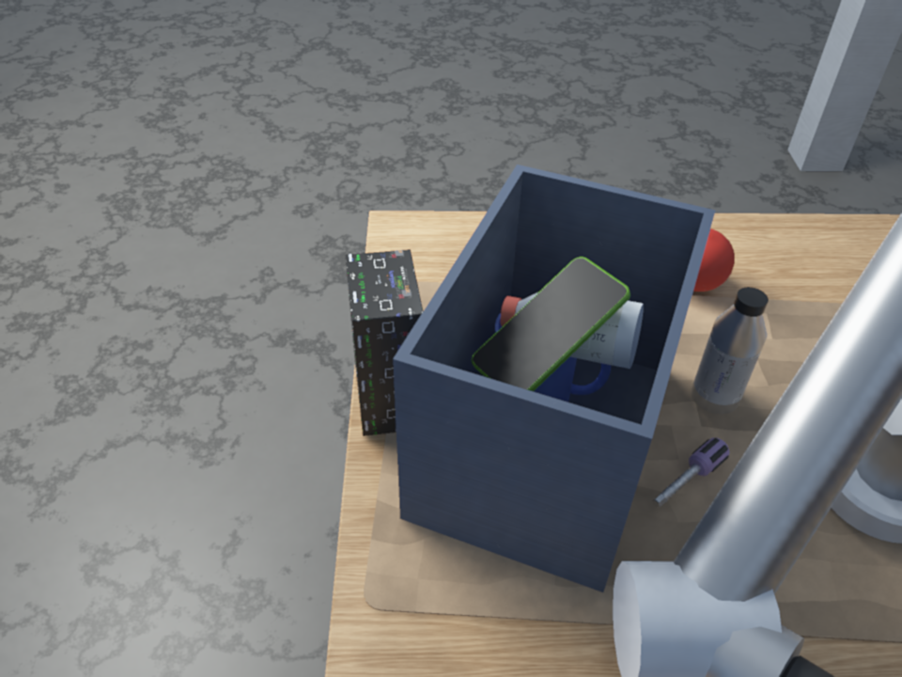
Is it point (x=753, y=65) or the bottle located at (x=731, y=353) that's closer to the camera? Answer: bottle located at (x=731, y=353)
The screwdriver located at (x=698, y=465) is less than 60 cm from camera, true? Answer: no
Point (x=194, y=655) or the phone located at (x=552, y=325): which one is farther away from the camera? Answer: point (x=194, y=655)
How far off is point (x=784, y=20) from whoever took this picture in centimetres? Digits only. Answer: 333.6
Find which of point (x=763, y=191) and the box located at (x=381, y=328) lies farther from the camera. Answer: point (x=763, y=191)
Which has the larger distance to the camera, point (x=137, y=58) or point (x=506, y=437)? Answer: point (x=137, y=58)
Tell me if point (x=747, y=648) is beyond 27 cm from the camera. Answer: yes
